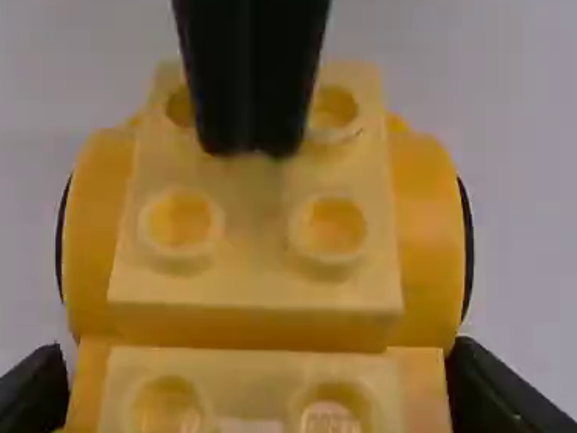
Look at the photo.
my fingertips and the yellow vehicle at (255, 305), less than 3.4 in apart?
yes
